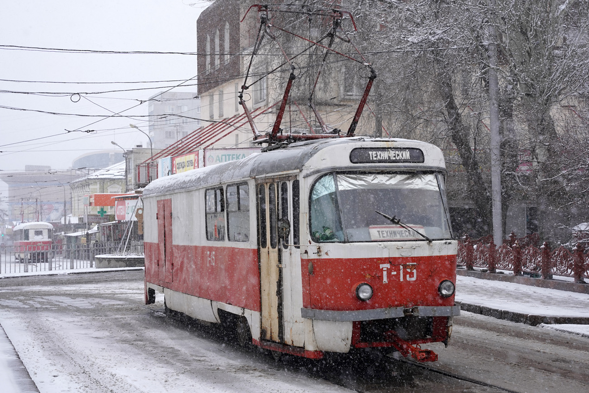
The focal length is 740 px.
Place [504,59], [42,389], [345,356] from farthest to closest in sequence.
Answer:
[504,59], [345,356], [42,389]

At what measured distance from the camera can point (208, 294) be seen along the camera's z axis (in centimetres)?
1169

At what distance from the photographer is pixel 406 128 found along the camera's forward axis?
25230 millimetres

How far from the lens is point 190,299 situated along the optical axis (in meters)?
12.6

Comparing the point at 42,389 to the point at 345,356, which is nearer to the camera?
the point at 42,389

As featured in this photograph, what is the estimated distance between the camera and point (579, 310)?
14640 millimetres

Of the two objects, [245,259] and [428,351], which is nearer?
[428,351]

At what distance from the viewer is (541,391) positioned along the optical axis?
785cm

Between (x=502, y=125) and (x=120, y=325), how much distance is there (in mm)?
14601

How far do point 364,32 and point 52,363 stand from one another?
17893 mm

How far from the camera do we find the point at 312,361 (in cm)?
985

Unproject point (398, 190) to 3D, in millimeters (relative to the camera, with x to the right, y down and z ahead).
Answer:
(1228, -66, 8712)

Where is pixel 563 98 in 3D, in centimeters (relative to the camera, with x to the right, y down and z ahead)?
(773, -281, 2127)

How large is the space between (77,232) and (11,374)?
68.7m

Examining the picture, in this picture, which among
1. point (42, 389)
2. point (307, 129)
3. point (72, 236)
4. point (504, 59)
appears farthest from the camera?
point (72, 236)

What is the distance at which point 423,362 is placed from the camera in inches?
373

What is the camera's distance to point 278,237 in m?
9.21

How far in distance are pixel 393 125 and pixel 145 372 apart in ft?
63.7

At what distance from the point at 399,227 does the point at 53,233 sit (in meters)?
60.7

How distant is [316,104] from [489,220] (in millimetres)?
10187

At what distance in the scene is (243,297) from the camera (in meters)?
10.2

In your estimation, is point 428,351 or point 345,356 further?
point 345,356

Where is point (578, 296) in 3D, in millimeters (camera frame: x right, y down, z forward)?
(6550, 2307, 17007)
